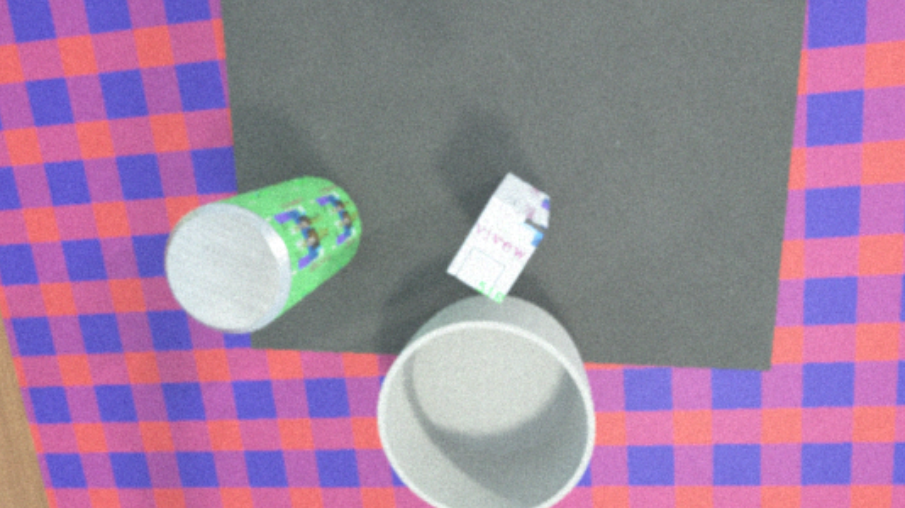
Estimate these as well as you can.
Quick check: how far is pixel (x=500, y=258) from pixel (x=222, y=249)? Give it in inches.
about 5.2 inches
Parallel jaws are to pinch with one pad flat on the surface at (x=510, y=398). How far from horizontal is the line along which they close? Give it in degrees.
about 90 degrees
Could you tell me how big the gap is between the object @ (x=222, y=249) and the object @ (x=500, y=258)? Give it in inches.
about 2.9 inches
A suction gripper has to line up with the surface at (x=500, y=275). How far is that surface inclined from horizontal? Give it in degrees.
about 0 degrees
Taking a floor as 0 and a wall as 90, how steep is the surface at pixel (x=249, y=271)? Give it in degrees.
about 0 degrees
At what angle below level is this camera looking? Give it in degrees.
about 74 degrees
